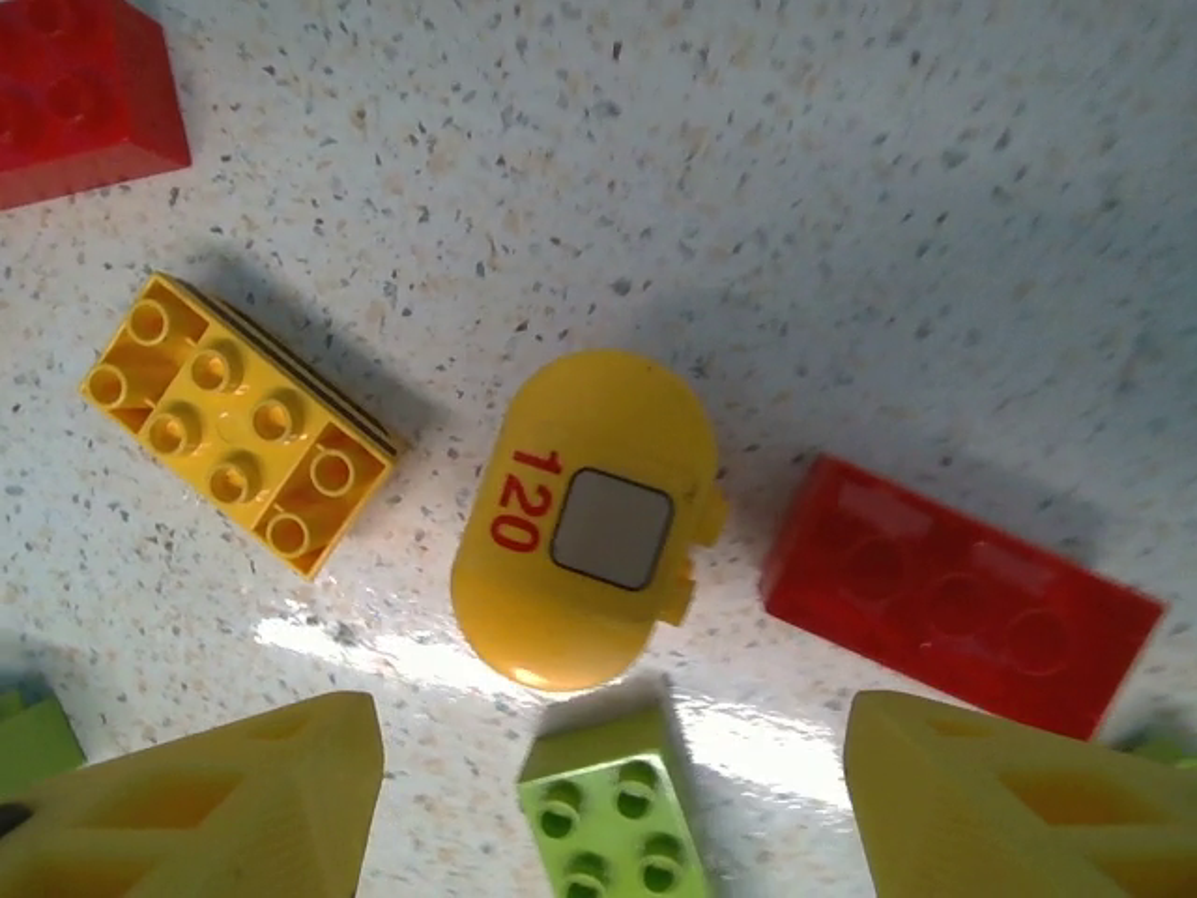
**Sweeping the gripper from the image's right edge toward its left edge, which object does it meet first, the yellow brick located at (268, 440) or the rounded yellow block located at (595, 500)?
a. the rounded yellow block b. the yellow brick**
a. the rounded yellow block

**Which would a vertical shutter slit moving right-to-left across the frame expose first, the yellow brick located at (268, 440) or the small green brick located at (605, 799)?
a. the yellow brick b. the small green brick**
b. the small green brick

